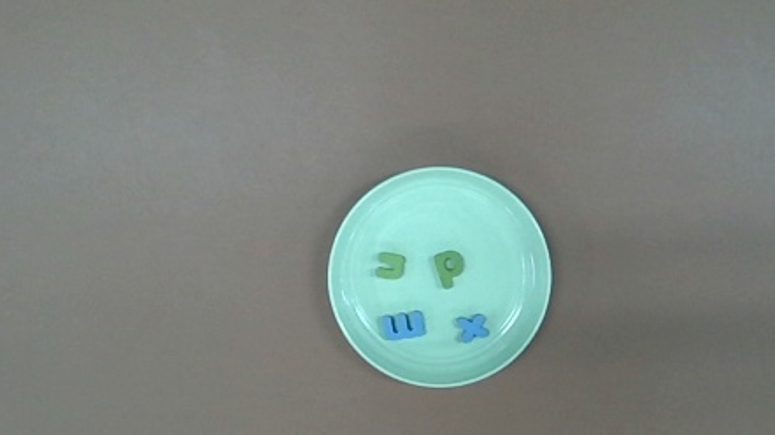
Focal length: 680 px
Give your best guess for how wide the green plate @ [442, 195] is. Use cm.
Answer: 20.2 cm
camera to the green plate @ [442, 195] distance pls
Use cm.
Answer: 62.4 cm
